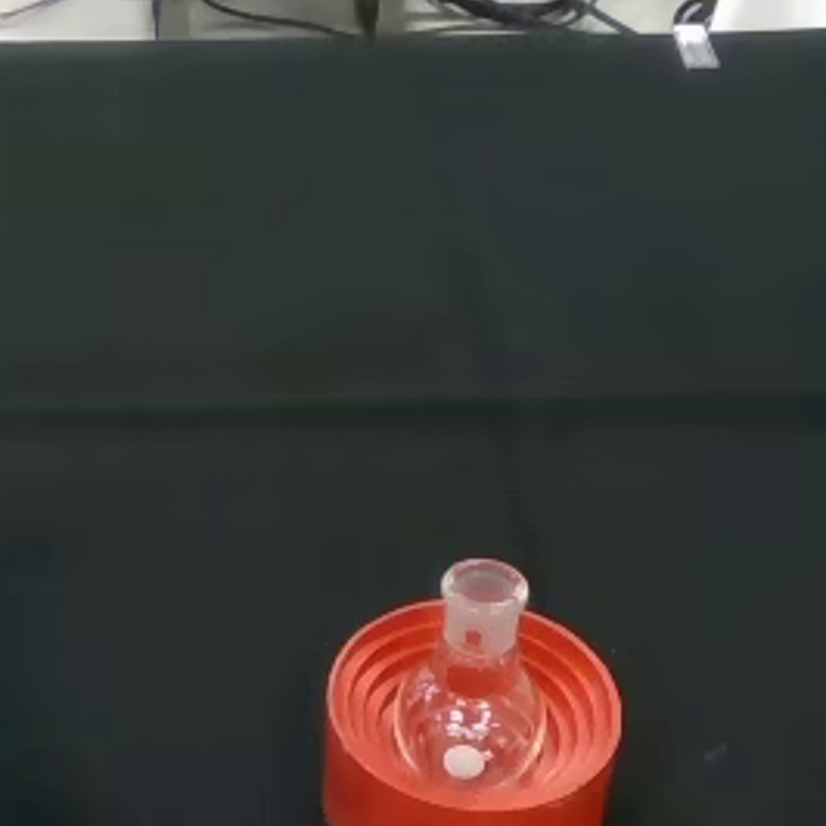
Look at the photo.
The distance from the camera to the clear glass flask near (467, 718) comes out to 604mm.
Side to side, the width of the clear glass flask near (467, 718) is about 37mm.
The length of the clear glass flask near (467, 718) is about 72mm.
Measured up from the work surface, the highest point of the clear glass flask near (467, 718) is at 93mm.
